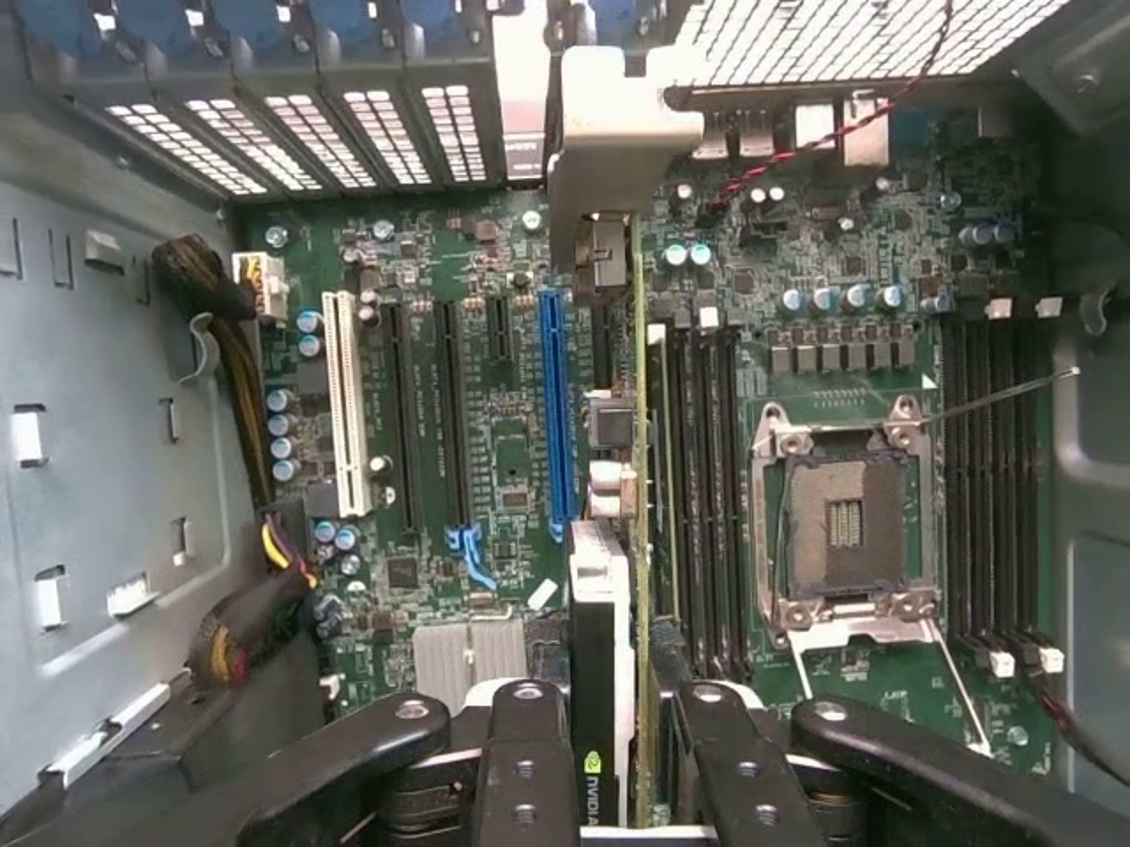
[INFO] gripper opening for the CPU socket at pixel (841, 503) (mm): 77
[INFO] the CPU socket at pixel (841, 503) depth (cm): 28.7
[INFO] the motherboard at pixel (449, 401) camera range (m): 0.276
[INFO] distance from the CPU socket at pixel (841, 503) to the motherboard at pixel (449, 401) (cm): 16.6
